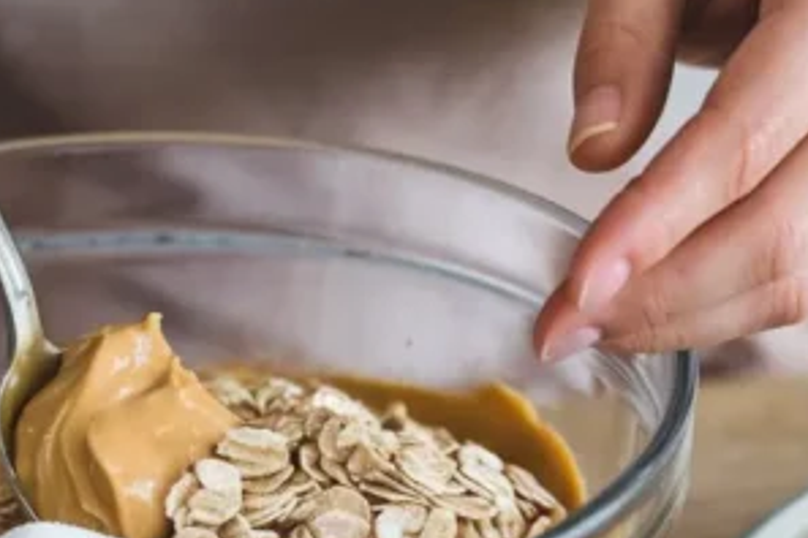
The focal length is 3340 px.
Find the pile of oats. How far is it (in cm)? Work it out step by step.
Location: (344, 504)
Edge pixels: (167, 501), (561, 506)
Size in the image = sqrt((561 - 167)**2 + (506 - 501)**2) = 394 px
Actual size ~ 8.5 cm
Distance = focal length * actual size / size in the image = 3340 * 8.5 / 394 = 72.1 cm
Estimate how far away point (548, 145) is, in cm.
100.6
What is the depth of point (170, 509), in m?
0.711
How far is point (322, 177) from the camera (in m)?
0.826
